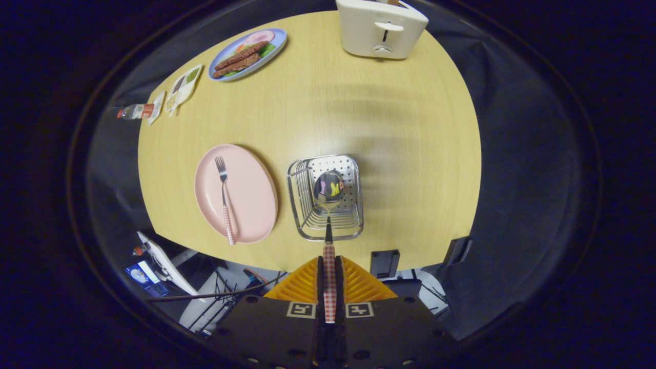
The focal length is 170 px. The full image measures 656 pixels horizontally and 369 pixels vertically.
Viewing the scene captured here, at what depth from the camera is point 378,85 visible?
0.220 metres

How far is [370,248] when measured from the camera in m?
0.282

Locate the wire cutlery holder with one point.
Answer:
(353,225)

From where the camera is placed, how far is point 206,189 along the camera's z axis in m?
0.274

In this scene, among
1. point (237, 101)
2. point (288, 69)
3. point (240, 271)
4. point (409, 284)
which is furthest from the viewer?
point (240, 271)

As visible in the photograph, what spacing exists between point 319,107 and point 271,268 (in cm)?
38.9

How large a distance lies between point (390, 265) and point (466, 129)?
341mm

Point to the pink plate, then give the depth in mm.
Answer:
[257,200], 276 mm

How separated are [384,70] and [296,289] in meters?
0.359

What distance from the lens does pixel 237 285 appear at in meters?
1.331

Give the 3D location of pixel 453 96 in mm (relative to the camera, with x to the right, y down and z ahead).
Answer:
(237, -206, 204)

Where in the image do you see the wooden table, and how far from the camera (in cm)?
(400, 128), 23.4 cm

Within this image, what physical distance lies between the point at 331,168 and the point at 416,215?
17.5 cm

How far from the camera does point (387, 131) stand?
0.237 metres

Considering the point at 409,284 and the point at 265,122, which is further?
the point at 409,284

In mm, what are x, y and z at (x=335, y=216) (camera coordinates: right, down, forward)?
(4, 52, 267)

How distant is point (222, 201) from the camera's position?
28.4 centimetres

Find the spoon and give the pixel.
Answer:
[328,205]

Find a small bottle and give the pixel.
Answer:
[134, 111]

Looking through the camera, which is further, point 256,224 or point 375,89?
point 256,224

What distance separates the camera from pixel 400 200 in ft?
0.846

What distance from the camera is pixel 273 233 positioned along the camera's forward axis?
0.293 metres
